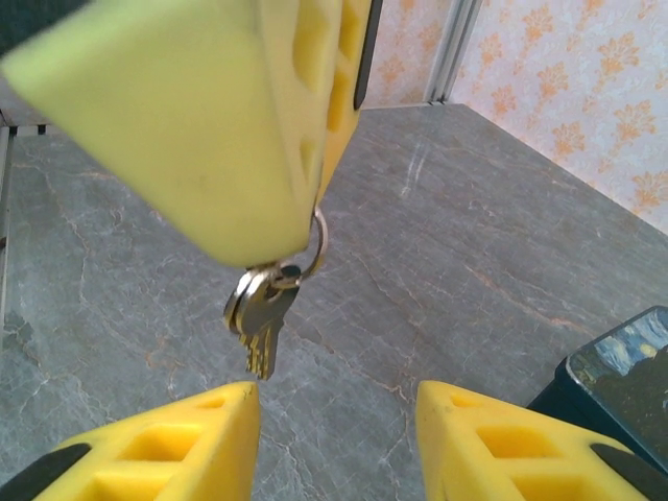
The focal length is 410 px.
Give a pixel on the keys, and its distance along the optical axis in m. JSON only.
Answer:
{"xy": [258, 313], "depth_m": 0.067}

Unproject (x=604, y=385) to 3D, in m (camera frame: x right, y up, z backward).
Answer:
(0.156, -0.081, -0.237)

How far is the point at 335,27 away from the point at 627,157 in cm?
64.6

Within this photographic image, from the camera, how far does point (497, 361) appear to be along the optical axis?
13.03 inches

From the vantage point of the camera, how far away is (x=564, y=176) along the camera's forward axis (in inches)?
23.94

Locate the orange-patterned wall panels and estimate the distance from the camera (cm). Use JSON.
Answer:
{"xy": [544, 52], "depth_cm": 63.6}

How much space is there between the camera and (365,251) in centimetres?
40.9

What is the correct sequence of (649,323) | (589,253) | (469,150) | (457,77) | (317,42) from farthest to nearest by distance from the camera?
(457,77) > (469,150) > (589,253) > (649,323) > (317,42)

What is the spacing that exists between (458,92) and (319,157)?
83.5cm

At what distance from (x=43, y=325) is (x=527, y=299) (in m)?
0.410

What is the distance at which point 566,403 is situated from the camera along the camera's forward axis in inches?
9.68

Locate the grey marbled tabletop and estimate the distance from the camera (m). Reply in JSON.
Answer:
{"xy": [471, 231], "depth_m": 0.464}

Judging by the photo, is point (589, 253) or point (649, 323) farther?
point (589, 253)

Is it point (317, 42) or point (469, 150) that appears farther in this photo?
point (469, 150)

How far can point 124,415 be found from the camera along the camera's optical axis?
25.5cm

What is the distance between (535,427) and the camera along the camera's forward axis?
0.227 ft

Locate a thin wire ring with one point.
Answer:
(315, 238)

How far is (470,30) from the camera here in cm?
74.6

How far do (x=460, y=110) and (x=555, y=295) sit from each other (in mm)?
457

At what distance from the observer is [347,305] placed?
0.352 m

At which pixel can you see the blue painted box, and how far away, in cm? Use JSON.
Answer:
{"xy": [627, 365], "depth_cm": 25.1}

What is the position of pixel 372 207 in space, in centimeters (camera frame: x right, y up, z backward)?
(3.9, 4.6, -46.8)
